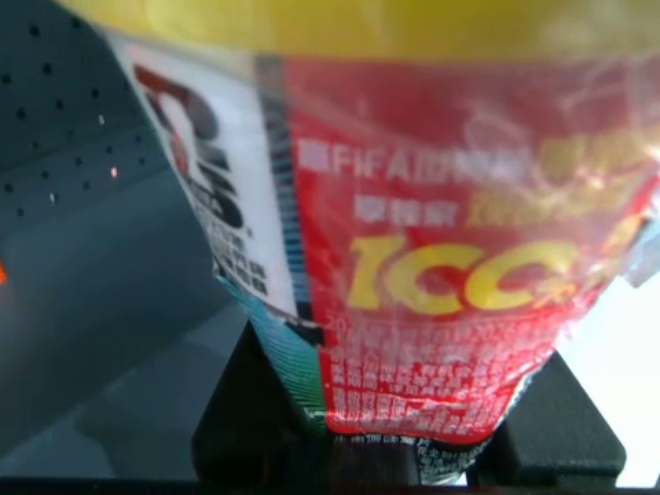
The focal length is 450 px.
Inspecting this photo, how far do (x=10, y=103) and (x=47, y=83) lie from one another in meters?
0.026

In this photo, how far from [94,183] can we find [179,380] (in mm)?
176

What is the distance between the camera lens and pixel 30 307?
0.298 metres

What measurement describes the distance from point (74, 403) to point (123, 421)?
0.098 ft

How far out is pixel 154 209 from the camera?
37.7 cm

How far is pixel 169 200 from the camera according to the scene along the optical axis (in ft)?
1.275

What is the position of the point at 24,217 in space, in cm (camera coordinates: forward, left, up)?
(33.1, 22.2, 2.2)

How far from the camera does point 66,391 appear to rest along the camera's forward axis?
0.270 m

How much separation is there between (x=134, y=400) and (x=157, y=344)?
0.040 metres

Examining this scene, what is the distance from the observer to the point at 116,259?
336 millimetres

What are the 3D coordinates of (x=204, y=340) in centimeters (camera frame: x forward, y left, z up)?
(31.2, 8.6, -6.3)

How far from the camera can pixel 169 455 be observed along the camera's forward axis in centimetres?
26.1

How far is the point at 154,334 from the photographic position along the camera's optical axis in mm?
306

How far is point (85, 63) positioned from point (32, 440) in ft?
0.800

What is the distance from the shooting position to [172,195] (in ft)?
1.285

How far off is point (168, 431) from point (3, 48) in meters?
0.251

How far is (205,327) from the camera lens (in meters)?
0.318

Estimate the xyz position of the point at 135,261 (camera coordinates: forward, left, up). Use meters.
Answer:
(0.340, 0.145, -0.010)
